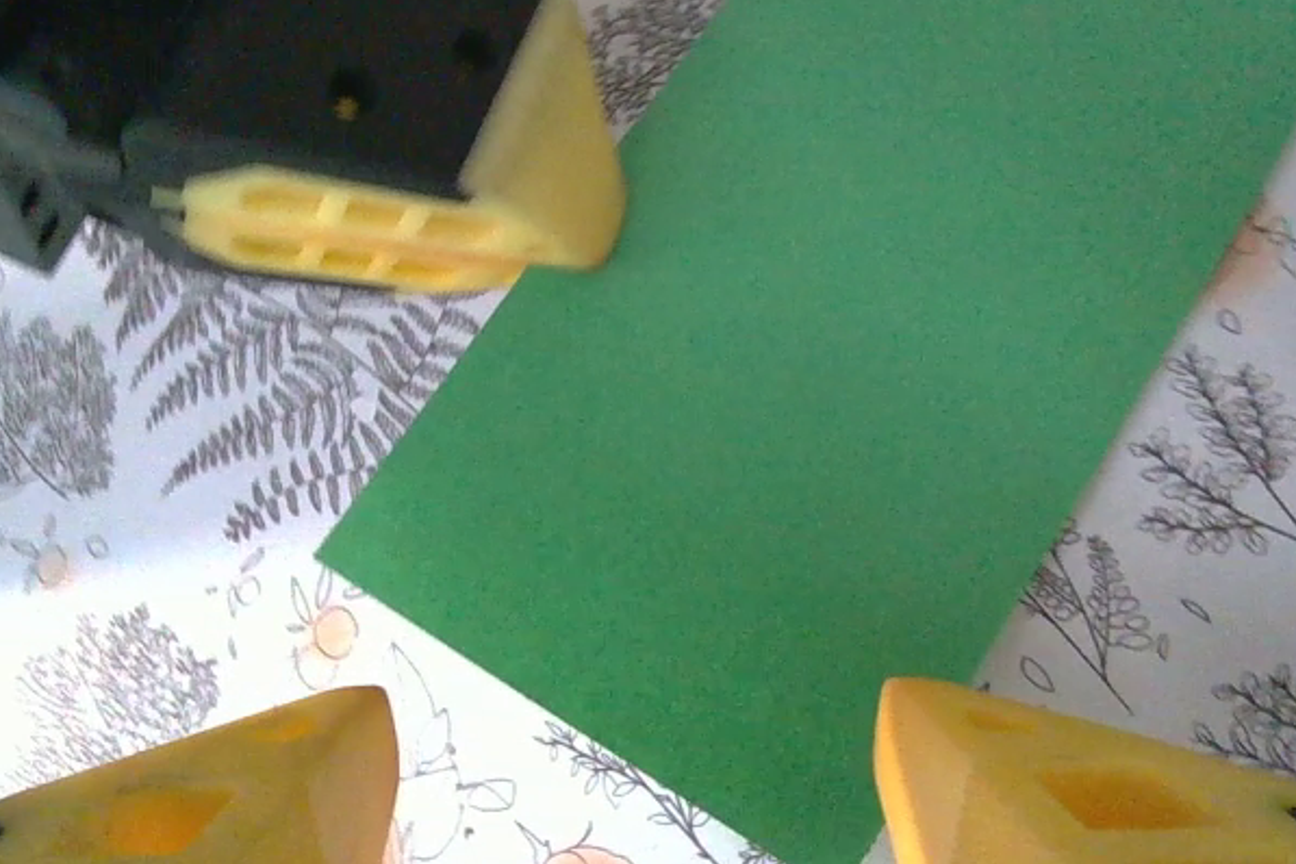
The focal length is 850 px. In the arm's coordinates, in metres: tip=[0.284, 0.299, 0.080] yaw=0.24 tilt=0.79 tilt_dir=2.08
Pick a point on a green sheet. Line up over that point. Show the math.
Green sheet: at (747, 474)
Spot straight below the gripper: (716, 709)
Offset right in the image: about 0.009 m
Offset up in the image: about 0.039 m
Image right, in the arm's axes = (cos(yaw), sin(yaw)) = (cos(0.24), sin(0.24)) = (0.971, 0.238)
Image up, in the arm's axes = (-sin(yaw), cos(yaw)) = (-0.238, 0.971)
Move = offset right * image right + offset up * image up = 0.009 * (0.971, 0.238) + 0.039 * (-0.238, 0.971) = (-0.001, 0.040) m
Target = tip + move = (0.284, 0.299) + (-0.001, 0.040) = (0.283, 0.339) m
Distance to move = sqrt((-0.001)^2 + 0.040^2) = 0.040 m
Lined up before the move (within 0.02 m)? 0.040 >= 0.02, so no
